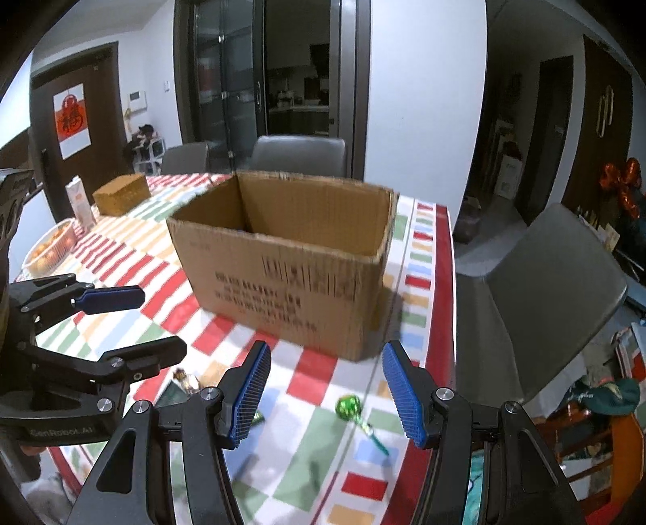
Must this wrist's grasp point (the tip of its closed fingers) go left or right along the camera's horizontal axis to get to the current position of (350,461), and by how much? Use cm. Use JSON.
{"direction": "right", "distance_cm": 2.1}

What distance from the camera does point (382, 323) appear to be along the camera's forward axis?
31.7cm

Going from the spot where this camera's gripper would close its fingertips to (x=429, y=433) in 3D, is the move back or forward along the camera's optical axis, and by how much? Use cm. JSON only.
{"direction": "back", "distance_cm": 6.6}

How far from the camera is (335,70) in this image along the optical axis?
118.3cm

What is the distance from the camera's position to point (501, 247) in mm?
1755

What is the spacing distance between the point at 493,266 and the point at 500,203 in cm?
154.4

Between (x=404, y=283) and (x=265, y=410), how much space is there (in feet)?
0.874

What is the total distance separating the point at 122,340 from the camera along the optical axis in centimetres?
27.7

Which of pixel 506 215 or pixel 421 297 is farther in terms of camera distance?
pixel 506 215

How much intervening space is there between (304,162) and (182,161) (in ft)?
1.896

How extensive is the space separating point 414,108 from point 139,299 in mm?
1363

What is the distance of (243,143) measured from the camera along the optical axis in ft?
5.399

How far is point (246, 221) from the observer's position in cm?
38.0

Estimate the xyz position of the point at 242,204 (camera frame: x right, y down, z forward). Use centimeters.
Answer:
(-13.1, -11.5, 35.8)

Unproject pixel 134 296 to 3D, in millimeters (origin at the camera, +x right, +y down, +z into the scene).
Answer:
(-145, 14, 147)

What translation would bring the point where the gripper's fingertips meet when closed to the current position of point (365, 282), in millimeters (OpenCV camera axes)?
(28, -33, 54)

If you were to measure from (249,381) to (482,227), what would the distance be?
2463mm

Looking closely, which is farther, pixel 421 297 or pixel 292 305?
pixel 421 297

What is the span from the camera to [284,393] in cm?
24.6

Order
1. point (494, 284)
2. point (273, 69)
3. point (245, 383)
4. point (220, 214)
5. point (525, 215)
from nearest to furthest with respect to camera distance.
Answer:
point (245, 383), point (220, 214), point (494, 284), point (525, 215), point (273, 69)

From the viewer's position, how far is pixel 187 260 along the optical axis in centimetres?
25.5

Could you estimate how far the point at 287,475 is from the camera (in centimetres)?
17.9

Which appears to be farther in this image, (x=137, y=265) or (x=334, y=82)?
(x=334, y=82)

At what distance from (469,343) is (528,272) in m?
0.257

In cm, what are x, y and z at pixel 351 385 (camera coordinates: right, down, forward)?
(2.7, 11.8, 25.4)

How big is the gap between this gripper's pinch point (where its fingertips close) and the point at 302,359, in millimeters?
163

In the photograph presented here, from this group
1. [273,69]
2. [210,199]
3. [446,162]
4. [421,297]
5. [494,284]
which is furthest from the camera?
[273,69]
